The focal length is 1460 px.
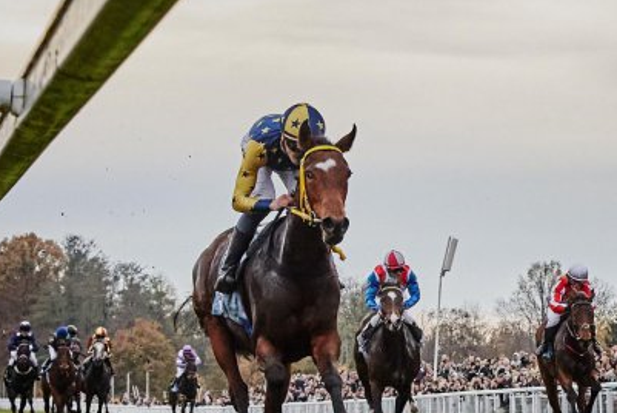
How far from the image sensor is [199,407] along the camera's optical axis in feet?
191

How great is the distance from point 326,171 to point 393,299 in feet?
27.8

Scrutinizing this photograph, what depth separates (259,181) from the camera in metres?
10.5

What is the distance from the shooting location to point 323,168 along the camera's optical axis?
9118 mm

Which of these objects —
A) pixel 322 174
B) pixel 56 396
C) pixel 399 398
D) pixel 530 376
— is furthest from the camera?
pixel 530 376

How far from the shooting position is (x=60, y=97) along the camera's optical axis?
4722 mm

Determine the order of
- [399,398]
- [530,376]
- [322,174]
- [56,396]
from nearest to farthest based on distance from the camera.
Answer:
[322,174]
[399,398]
[56,396]
[530,376]

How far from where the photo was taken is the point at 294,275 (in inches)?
381

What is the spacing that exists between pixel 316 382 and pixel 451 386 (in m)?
8.71

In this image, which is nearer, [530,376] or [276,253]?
[276,253]

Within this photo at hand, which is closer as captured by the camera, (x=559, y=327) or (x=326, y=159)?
(x=326, y=159)

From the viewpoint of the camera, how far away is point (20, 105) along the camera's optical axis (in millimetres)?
5150

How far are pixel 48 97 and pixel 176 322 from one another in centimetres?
871

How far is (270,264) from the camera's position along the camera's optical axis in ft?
32.4

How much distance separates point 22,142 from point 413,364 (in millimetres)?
12901

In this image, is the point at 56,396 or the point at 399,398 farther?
the point at 56,396

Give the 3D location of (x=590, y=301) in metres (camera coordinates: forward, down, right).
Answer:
(20.47, 1.33, 3.97)

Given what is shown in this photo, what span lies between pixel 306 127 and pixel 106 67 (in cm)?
515

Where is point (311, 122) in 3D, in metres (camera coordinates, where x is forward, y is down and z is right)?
(9.78, -0.56, 0.02)

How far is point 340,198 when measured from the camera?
9108mm

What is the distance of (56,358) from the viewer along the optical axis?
109ft

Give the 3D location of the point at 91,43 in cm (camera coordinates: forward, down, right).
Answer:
(402, -44, -59)

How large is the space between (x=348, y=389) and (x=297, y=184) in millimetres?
37524
